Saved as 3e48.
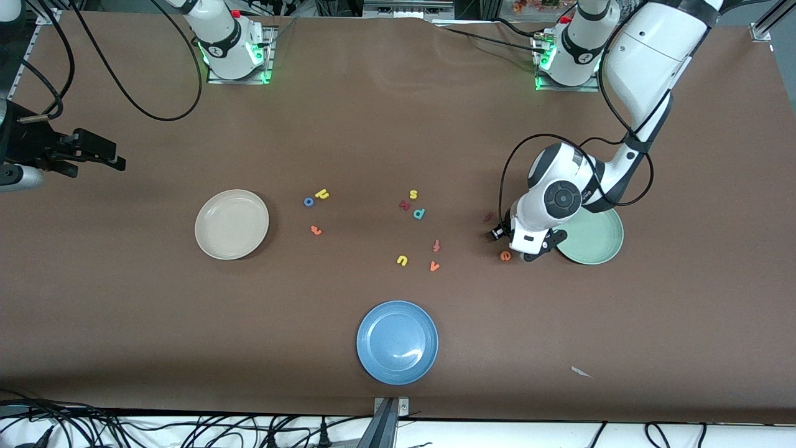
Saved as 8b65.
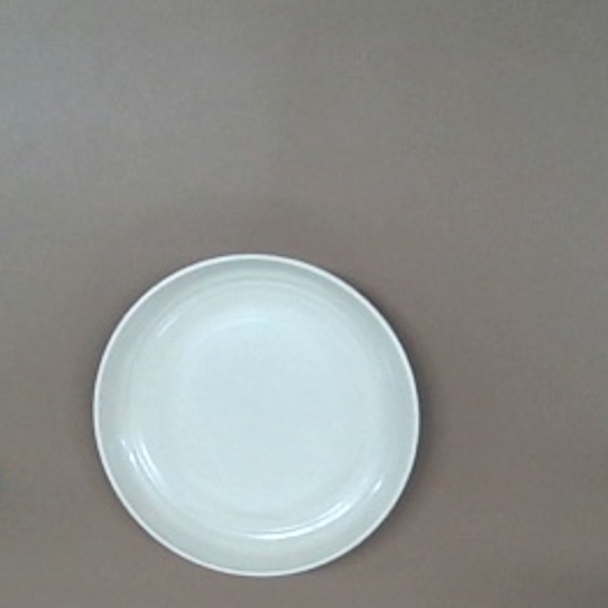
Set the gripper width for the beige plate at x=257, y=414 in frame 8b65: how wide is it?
About 200 millimeters

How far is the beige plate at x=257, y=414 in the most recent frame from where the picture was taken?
About 562 millimeters

